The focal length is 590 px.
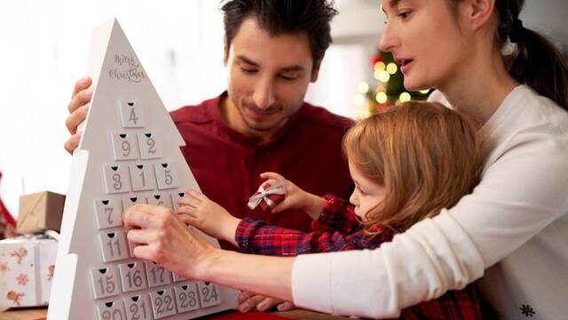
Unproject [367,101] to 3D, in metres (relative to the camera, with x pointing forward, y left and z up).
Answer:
(3.58, -0.51, 0.35)

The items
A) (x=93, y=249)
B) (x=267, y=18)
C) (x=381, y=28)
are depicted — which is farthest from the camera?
(x=381, y=28)

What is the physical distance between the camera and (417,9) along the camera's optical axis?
1080 mm

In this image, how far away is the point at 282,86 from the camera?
1543 millimetres

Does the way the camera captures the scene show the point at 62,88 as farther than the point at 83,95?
Yes

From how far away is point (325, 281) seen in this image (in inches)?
33.8

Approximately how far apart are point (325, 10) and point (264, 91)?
0.33 m

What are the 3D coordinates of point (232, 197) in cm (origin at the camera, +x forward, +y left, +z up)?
(164, 14, -10)

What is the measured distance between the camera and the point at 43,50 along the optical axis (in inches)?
96.0

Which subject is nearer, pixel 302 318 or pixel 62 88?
pixel 302 318

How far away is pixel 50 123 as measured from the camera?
8.00ft

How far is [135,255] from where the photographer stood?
100cm

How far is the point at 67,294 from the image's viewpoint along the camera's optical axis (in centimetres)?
96

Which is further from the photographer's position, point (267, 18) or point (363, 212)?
point (267, 18)

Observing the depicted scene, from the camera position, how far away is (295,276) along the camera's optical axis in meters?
0.87

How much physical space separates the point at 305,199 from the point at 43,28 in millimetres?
1688

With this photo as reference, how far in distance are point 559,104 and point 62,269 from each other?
939mm

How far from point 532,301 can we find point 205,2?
8.02ft

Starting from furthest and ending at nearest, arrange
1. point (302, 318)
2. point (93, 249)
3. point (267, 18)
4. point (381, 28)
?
point (381, 28), point (267, 18), point (302, 318), point (93, 249)

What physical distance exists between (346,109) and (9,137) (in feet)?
7.05

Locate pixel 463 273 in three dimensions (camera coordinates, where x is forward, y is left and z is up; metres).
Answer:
(0.86, -0.26, -0.17)

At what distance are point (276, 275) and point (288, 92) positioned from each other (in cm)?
76

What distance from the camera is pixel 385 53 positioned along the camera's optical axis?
11.2 feet
